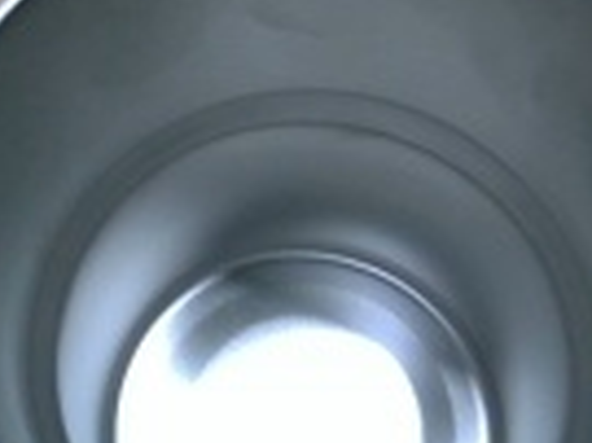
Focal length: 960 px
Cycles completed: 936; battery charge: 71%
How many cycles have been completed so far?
936 cycles
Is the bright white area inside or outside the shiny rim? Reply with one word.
Inside
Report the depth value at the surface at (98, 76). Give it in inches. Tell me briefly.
I'd estimate 4.4 inches.
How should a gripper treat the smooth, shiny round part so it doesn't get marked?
Gently, with soft padded contact
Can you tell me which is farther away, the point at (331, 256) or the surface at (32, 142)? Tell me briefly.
The more distant is the point at (331, 256).
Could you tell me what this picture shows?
It is a blurry close-up of a smooth grey surface with concentric circular rings around a shiny rim and a glaring white centre.
